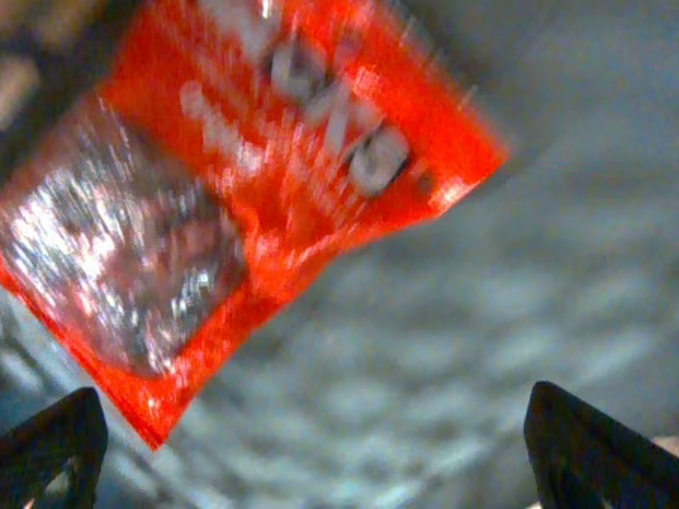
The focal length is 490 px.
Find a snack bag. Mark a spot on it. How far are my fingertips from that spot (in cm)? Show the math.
Where the fingertips would meet: at (313, 412), depth ≈ 9.5 cm
Snack bag: at (276, 137), depth ≈ 13.6 cm
Forward = object depth − fingertip depth = 13.6 − 9.5 = 4.1 cm
Right of the fingertips ≈ -1.1 cm
Down from the fingertips ≈ -6.2 cm
Distance = √(forward² + right² + down²) = √(4.1² + (-1.1)² + (-6.2)²) = 7.5 cm
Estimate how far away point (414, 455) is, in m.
0.200
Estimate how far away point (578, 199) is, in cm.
15.9
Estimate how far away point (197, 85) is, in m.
0.136
